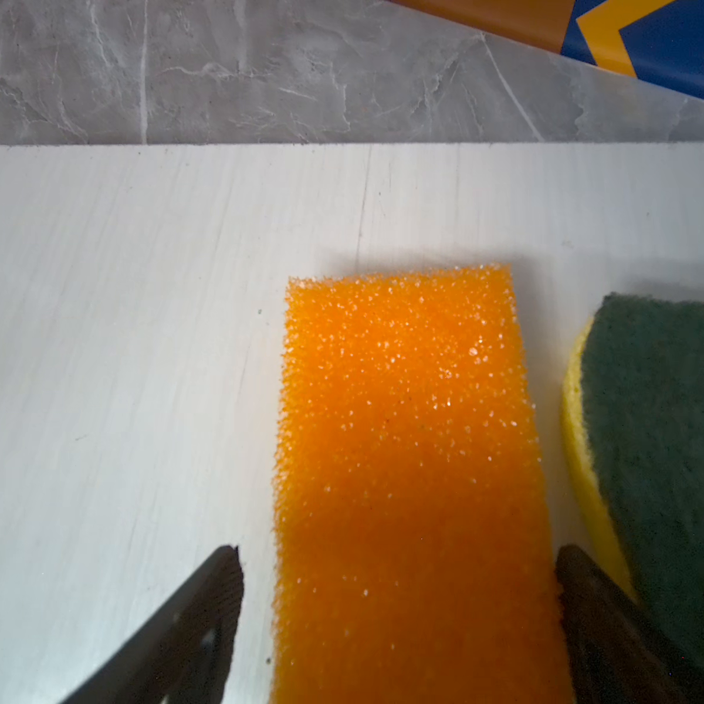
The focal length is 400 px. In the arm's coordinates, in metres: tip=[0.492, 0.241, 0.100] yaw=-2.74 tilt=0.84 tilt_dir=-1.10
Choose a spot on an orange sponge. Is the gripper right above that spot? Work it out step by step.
Orange sponge: at (418, 609)
Going straight down, the gripper lands at: (407, 570)
Offset right in the picture ≈ 0.002 m
Offset up in the picture ≈ -0.007 m
Picture right, in the arm's axes = (cos(yaw), sin(yaw)) = (cos(-2.74), sin(-2.74)) = (-0.920, -0.391)
Picture up, in the arm's axes = (-sin(yaw), cos(yaw)) = (0.391, -0.920)
Move = offset right × picture right + offset up × picture up = 0.002 × (-0.920, -0.391) + (-0.007) × (0.391, -0.920) = (-0.005, 0.006) m
Target = tip + move = (0.492, 0.241) + (-0.005, 0.006) = (0.487, 0.247) m
Distance to move = √((-0.005)² + 0.006²) = 0.008 m
Lined up (within 0.02 m)? 0.008 < 0.02, so yes
